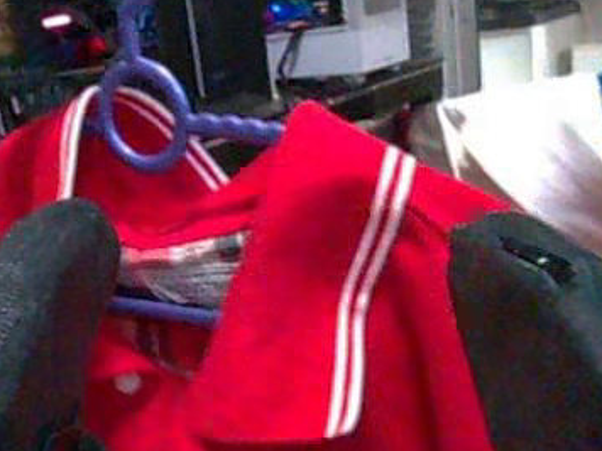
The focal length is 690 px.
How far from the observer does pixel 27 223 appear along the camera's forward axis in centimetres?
8.6

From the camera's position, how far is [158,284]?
0.268 m

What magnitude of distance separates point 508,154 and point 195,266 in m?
0.124

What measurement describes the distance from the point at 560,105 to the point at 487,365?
0.671 feet

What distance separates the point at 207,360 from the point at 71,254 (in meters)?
0.134

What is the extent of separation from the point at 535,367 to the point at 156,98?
21.5 cm

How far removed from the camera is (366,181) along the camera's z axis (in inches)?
8.29

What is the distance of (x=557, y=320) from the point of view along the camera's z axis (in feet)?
0.250

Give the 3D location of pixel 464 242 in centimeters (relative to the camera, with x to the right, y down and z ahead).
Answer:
(2.2, 0.2, 9.9)

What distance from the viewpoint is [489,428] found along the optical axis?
96 mm

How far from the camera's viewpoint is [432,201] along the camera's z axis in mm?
216

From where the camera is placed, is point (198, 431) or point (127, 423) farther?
point (127, 423)

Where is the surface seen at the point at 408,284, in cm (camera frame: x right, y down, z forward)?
(3.4, 1.9, 22.7)

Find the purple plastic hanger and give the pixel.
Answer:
[134, 26]

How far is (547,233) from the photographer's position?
0.298ft

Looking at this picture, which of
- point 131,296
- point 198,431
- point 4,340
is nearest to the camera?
point 4,340

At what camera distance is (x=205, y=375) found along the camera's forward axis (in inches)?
8.23

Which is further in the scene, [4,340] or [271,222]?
[271,222]
